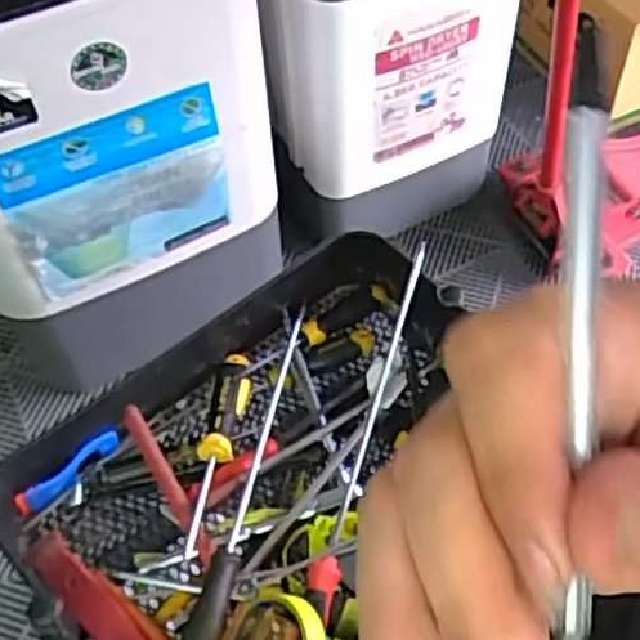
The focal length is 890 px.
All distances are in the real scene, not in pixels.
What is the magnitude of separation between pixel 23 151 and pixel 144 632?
659 millimetres

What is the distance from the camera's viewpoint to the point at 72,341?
5.148ft

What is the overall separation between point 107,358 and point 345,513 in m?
0.965

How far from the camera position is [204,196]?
52.48 inches

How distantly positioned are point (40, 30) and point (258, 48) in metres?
0.311

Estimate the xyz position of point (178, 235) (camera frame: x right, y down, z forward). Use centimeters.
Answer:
(-21.4, -13.2, 137.3)

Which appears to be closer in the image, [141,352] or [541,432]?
[541,432]

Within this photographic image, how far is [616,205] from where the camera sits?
5.329ft

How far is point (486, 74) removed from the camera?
1534 millimetres

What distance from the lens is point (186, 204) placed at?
1324 mm

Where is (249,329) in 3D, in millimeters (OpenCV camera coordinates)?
(-64, 7, 841)

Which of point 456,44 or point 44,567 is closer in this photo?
point 44,567

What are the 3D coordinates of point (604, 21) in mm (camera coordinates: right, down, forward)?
(582, -609, 1746)

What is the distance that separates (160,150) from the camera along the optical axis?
1.205m

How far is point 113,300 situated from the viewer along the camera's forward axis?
1482 mm

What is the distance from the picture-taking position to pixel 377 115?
1.470 metres

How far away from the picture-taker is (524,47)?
76.08 inches

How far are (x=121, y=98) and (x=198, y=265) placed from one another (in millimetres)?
393

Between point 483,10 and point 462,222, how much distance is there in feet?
1.620

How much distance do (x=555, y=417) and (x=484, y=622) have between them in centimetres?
4.0

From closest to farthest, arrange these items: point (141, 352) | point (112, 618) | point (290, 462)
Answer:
point (112, 618) < point (290, 462) < point (141, 352)

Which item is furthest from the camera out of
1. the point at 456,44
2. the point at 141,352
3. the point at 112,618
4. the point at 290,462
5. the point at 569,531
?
the point at 141,352

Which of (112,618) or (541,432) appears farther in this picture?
(112,618)
